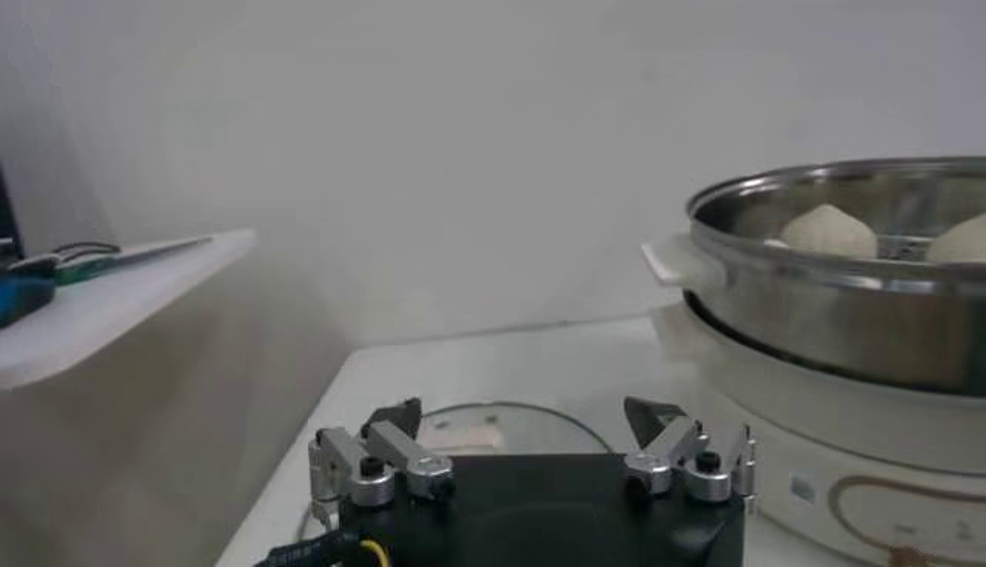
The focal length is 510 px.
Need depth of the handle near (686,268) from the camera. I need it in millimetres.
Answer: 365 mm
Can I get the width of the handle near (686,268)? I need it in millimetres.
Answer: 42 mm
